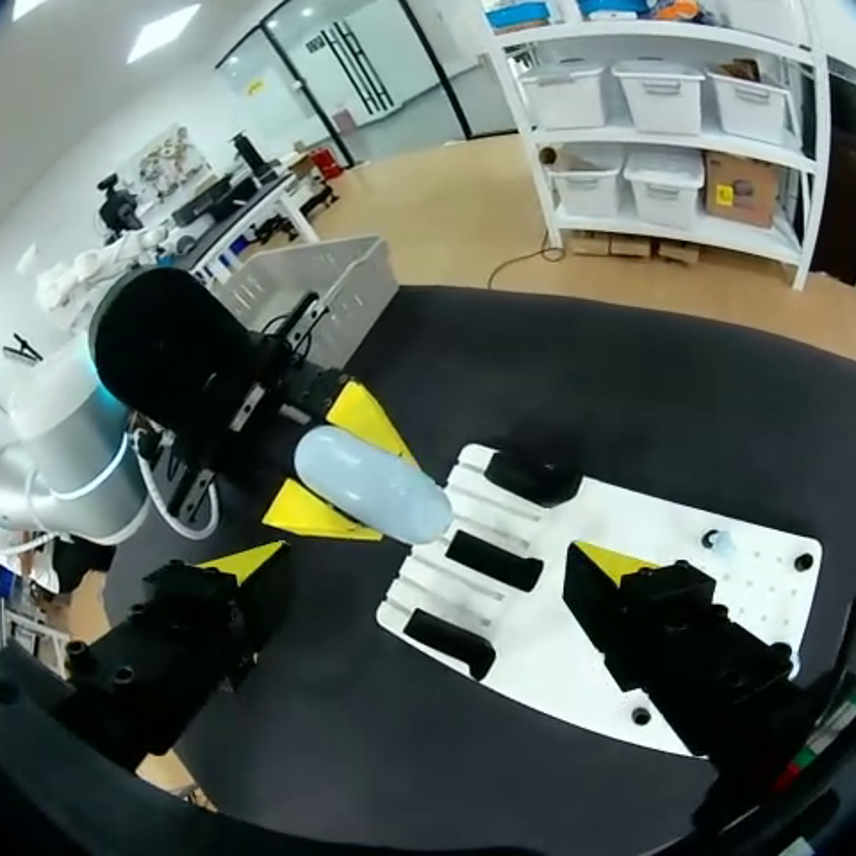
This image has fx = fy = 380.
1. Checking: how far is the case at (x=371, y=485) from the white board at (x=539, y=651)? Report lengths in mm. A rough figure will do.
177 mm
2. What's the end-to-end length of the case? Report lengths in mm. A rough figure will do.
54 mm
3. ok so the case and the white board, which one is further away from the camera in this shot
the white board
